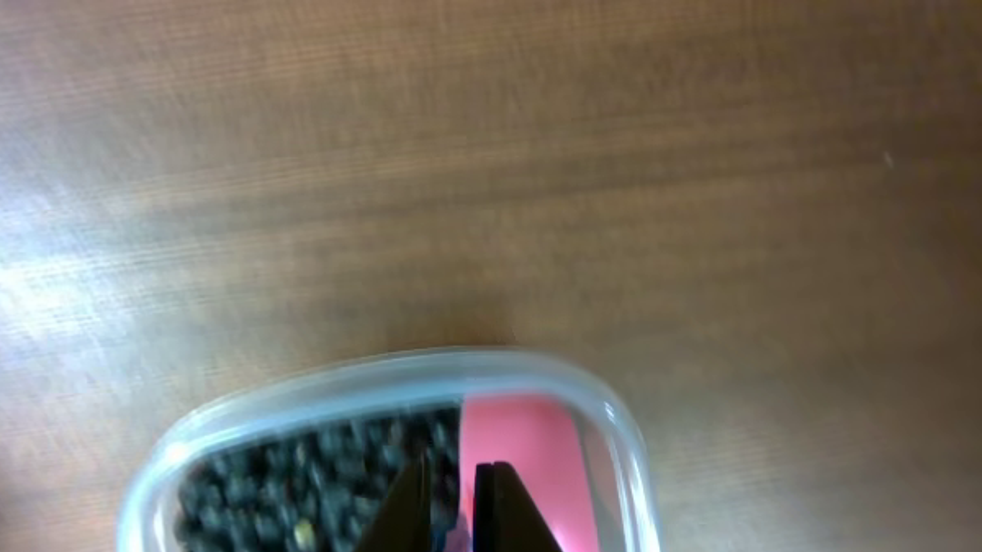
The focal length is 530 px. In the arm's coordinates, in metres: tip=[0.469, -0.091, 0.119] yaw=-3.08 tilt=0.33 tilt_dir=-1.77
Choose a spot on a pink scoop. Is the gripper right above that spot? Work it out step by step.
Pink scoop: at (519, 426)
Going straight down, the gripper lands at: (444, 392)
Offset right in the picture: about 0.023 m
Offset up in the picture: about -0.014 m
Picture right, in the arm's axes = (cos(yaw), sin(yaw)) = (cos(-3.08), sin(-3.08)) = (-0.998, -0.062)
Picture up, in the arm's axes = (-sin(yaw), cos(yaw)) = (0.062, -0.998)
Move = offset right * picture right + offset up * picture up = 0.023 * (-0.998, -0.062) + (-0.014) * (0.062, -0.998) = (-0.024, 0.013) m
Goal = tip + move = (0.469, -0.091) + (-0.024, 0.013) = (0.445, -0.078) m
Distance to move = sqrt((-0.024)^2 + 0.013^2) = 0.027 m
Lined up (within 0.02 m)? 0.027 >= 0.02, so no
